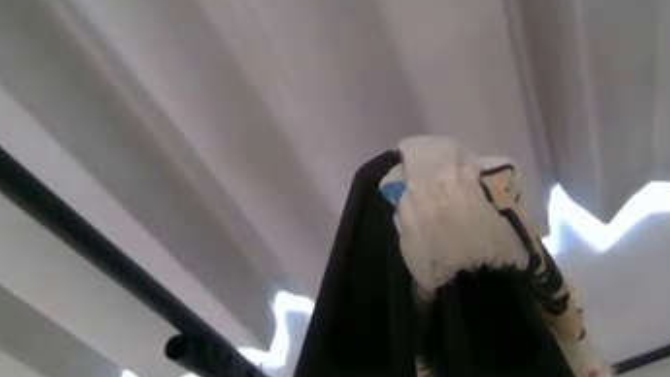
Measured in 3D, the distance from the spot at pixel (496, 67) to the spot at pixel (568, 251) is 0.488 metres.
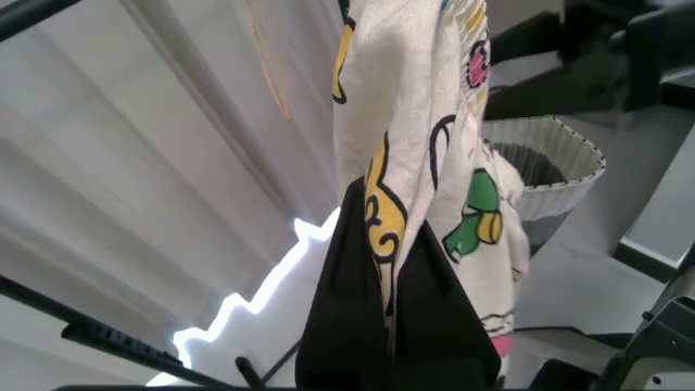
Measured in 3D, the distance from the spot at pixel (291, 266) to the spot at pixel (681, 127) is 1.594 metres.
